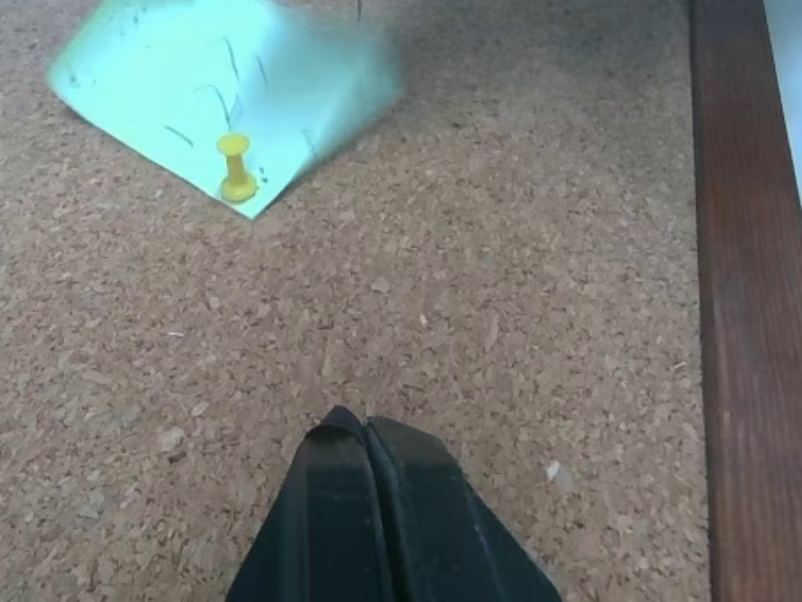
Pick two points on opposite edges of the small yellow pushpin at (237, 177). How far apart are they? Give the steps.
Actual size ≈ 1.4 cm
Edges: (234, 134), (240, 203)
Size in pixels = sqrt((240 - 234)^2 + (203 - 134)^2) = 69 px
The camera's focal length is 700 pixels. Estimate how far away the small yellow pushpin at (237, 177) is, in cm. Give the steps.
Depth = focal length * actual size / size in pixels = 700 * 1.4 / 69 = 14.2 cm
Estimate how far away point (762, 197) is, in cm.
13.5
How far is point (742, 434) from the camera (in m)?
0.101
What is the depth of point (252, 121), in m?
0.161
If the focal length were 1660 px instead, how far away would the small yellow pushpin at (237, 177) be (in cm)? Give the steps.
Depth = focal length * actual size / size in pixels = 1660 * 1.4 / 69 = 33.7 cm
